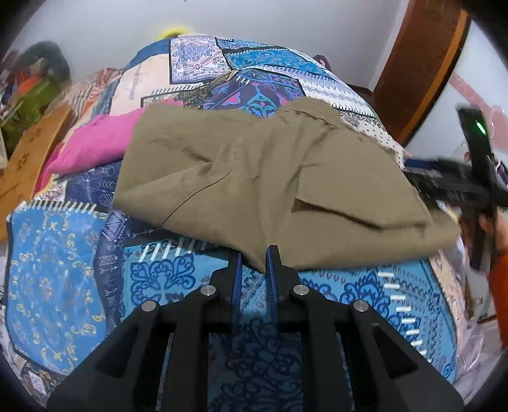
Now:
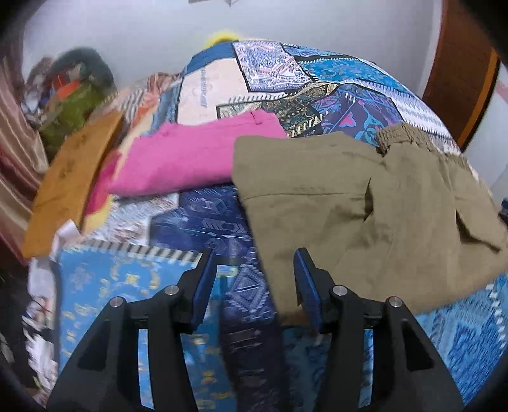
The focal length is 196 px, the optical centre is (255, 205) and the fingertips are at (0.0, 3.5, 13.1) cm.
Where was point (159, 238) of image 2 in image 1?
[71, 195]
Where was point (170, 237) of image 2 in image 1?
[77, 194]
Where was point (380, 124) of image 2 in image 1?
[268, 100]
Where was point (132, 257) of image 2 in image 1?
[55, 210]
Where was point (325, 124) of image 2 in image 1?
[207, 104]
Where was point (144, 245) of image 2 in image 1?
[62, 200]
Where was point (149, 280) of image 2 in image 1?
[62, 225]
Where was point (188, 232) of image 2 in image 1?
[89, 190]
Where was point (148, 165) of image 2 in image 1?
[77, 148]
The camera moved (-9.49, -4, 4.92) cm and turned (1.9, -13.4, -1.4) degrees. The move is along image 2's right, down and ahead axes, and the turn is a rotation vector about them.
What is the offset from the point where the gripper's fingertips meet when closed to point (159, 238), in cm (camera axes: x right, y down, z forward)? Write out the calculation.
Same point in image 1: (71, 195)
Lens distortion: too large to triangulate
Depth by eye ≈ 15.5 cm
Right of the camera ≈ -8.4 cm
Down from the camera ≈ 2.9 cm
From the fingertips = (right, down, depth) - fingertips = (-8.4, 2.9, 15.5) - (0.0, 3.5, 13.1) = (-8.4, -0.6, 2.4) cm
Between the fingers? no
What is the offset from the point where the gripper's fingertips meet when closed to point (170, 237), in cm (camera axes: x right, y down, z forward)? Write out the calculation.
Same point in image 1: (77, 194)
Lens distortion: too large to triangulate
Depth by eye ≈ 15.7 cm
Right of the camera ≈ -7.4 cm
Down from the camera ≈ 2.8 cm
From the fingertips = (right, down, depth) - fingertips = (-7.4, 2.8, 15.7) - (0.0, 3.5, 13.1) = (-7.4, -0.7, 2.6) cm
Between the fingers? no
